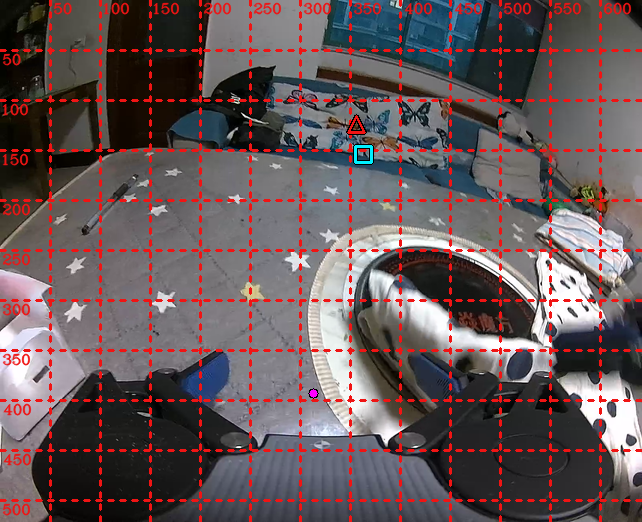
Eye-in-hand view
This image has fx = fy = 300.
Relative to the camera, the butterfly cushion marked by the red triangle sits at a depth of 162.1 centimeters.
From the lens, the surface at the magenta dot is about 19.3 centimeters away.
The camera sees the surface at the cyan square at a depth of 159.2 centimeters.
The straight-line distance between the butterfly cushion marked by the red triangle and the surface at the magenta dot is 176.9 centimeters.
